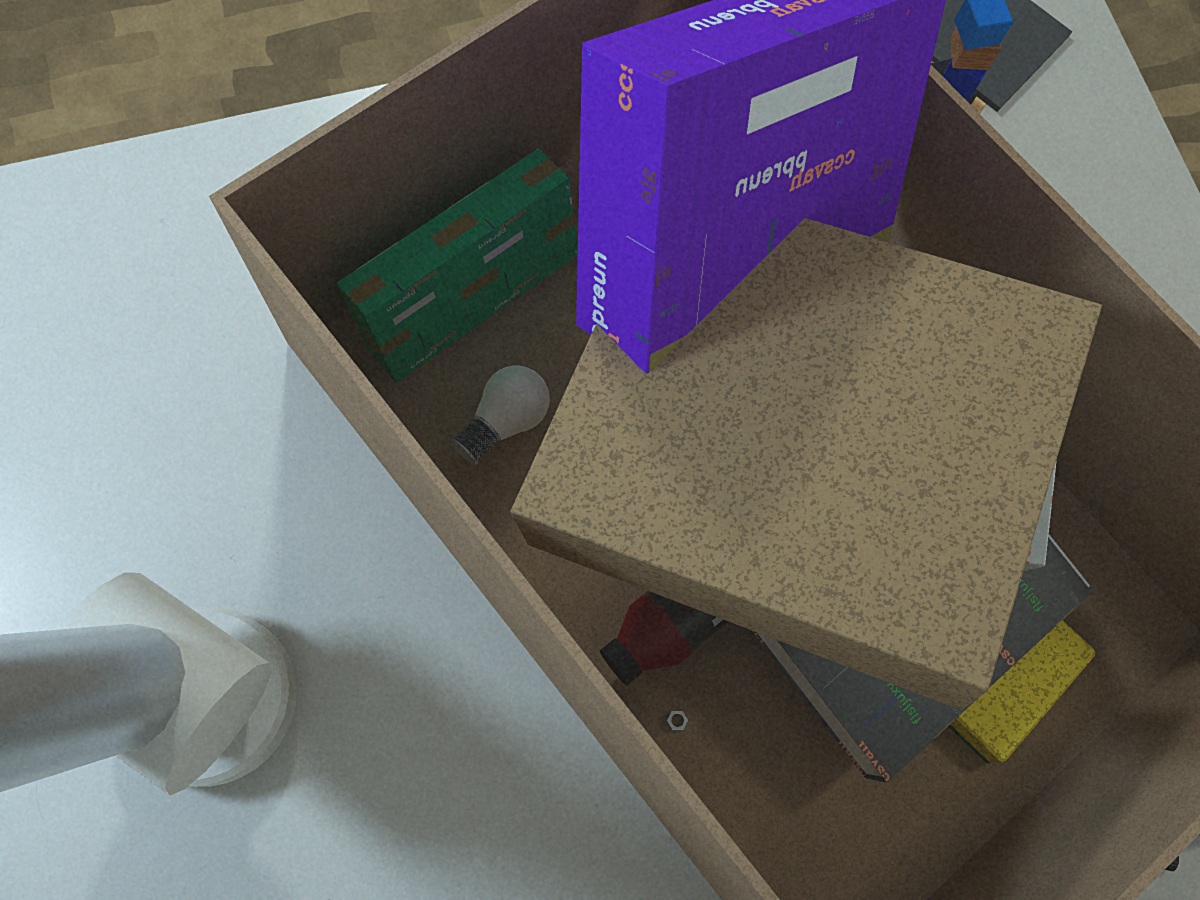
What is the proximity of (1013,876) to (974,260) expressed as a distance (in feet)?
1.309

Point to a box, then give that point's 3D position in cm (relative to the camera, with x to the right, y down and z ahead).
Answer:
(736, 148), at (7.0, -15.4, 57.2)

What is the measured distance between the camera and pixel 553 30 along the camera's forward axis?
28.78 inches

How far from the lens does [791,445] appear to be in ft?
1.971

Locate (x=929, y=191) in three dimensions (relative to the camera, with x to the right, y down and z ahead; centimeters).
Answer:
(22.4, -17.6, 76.4)

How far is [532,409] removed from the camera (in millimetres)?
800

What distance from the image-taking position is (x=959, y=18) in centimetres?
83.6

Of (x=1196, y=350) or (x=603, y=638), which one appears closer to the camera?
(x=1196, y=350)

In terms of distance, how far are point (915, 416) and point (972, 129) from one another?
210mm

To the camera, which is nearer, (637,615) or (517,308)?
(637,615)

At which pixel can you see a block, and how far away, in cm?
(983, 23), 81.3 cm

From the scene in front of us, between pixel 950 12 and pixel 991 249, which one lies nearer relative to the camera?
pixel 991 249

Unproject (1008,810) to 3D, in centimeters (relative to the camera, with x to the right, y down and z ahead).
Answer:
(28.3, 25.0, 77.8)

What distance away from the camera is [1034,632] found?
75.2cm

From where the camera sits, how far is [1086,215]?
3.032 ft

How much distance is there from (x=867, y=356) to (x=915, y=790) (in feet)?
1.109

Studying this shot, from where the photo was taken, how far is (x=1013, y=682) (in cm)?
77.5

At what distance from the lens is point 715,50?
0.543m

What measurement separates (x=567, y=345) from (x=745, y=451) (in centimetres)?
28.8
